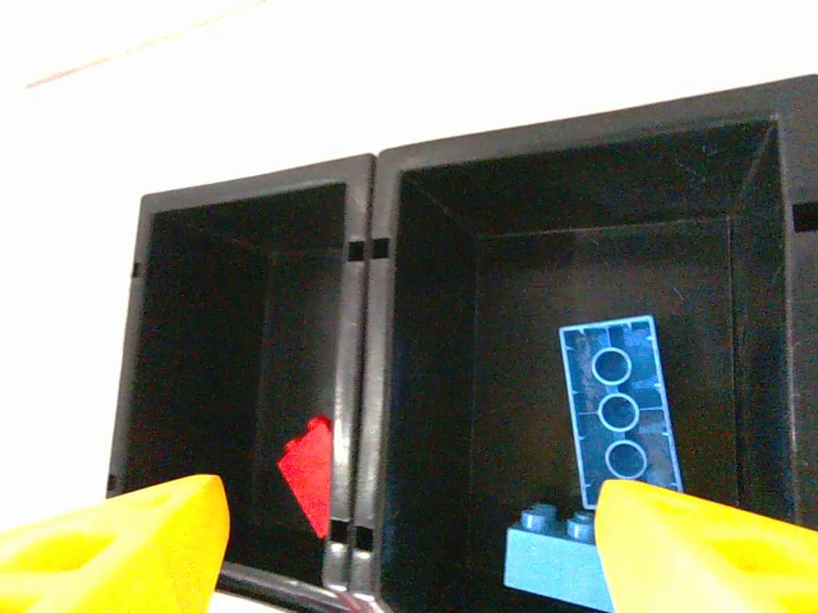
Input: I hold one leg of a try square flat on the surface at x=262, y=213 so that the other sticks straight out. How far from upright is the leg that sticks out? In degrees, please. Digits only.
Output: 89
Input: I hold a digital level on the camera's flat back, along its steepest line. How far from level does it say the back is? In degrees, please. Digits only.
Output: 28
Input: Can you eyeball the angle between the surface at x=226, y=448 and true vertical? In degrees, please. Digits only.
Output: 6
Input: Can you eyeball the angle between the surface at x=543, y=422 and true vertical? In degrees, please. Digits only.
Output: 89
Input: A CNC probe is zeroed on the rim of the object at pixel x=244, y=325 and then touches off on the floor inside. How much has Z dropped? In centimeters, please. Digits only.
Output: 7.7
